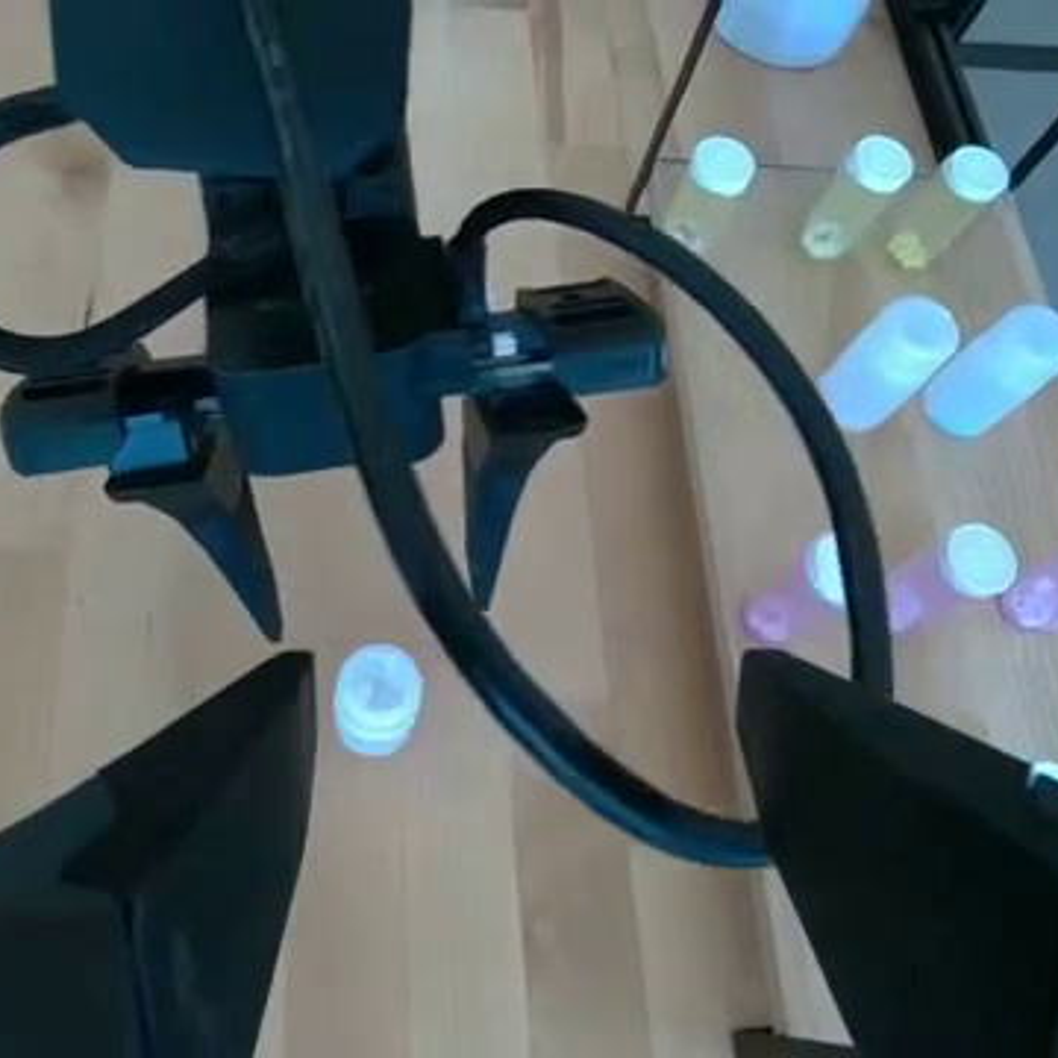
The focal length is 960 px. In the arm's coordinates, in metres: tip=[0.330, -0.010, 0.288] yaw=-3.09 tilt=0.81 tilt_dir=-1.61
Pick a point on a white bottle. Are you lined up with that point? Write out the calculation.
White bottle: pixel (1021, 351)
Where the gripper would land if it went straight down: (393, 890)
Gap right in the picture ~ 0.250 m
Gap up in the picture ~ 0.201 m
Picture right, in the arm's axes = (cos(yaw), sin(yaw)) = (cos(-3.09), sin(-3.09)) = (-0.999, -0.052)
Picture up, in the arm's axes = (-sin(yaw), cos(yaw)) = (0.052, -0.999)
Move = gap right * picture right + gap up * picture up = 0.250 * (-0.999, -0.052) + 0.201 * (0.052, -0.999) = (-0.239, -0.214) m
New position = tip + move = (0.330, -0.010) + (-0.239, -0.214) = (0.091, -0.224) m
Distance to move = sqrt((-0.239)**2 + (-0.214)**2) = 0.321 m
Lined up (within 0.02 m)? 0.321 >= 0.02, so no
